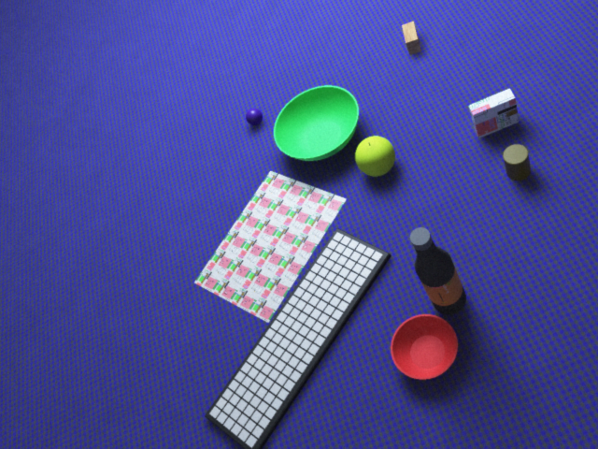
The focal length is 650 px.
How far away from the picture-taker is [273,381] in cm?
116.9

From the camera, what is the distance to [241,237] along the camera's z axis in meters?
1.38

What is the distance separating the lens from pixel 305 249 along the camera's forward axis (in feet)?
4.28

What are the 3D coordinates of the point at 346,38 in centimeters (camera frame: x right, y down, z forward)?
(11.4, -44.9, 156.6)

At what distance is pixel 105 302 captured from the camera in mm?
1435

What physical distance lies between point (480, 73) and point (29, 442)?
3.926ft

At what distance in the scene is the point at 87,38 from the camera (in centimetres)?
199.8

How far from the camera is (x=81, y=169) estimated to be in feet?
5.56

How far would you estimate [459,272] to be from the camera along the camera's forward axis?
3.777 feet

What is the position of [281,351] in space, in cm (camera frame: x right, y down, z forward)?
(-3.1, 23.2, 119.0)

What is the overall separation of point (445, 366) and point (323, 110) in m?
0.66

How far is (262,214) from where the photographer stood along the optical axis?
1391 millimetres

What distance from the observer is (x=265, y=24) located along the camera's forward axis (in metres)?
1.71

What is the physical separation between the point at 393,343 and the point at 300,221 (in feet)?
1.18

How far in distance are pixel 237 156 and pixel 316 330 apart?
506 millimetres

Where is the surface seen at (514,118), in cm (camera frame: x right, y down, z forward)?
(41.9, -20.6, 124.9)

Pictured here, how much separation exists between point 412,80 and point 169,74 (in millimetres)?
692

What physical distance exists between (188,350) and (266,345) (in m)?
0.18
